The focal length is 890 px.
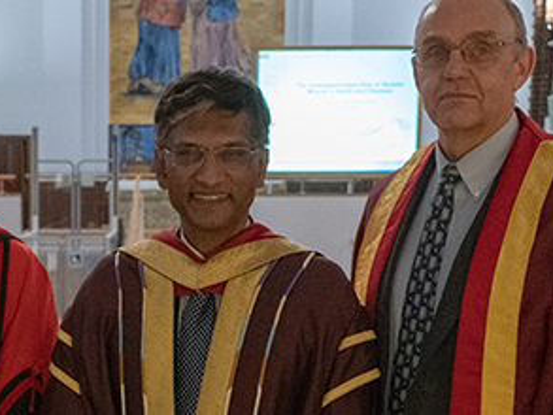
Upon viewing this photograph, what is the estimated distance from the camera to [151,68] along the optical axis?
16984 millimetres

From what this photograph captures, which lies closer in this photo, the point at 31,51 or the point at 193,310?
the point at 193,310

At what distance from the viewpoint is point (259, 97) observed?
1.56 m

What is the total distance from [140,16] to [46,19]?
5.96ft

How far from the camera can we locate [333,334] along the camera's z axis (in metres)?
1.52

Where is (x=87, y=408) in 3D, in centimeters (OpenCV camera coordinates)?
(-32, 34, 148)

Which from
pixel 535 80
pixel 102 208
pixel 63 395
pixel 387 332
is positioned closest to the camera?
pixel 63 395

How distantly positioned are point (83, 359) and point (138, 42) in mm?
15992

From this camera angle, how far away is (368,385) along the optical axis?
1519 millimetres

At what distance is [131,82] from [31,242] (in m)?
10.2

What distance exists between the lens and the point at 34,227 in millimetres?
6953

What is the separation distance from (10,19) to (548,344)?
16698 millimetres

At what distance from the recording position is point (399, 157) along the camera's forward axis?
10653mm

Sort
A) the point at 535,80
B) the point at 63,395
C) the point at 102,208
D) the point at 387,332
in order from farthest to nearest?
the point at 535,80
the point at 102,208
the point at 387,332
the point at 63,395

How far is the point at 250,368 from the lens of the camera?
150cm

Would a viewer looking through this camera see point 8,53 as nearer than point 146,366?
No

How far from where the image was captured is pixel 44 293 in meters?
1.76

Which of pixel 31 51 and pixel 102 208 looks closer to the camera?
pixel 102 208

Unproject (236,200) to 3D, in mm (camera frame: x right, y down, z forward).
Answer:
(-70, -11, 1518)

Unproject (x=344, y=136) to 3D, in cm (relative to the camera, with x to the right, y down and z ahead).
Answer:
(74, -81, 1051)

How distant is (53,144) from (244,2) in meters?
4.52

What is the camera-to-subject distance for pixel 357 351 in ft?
4.97

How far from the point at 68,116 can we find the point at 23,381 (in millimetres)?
15822
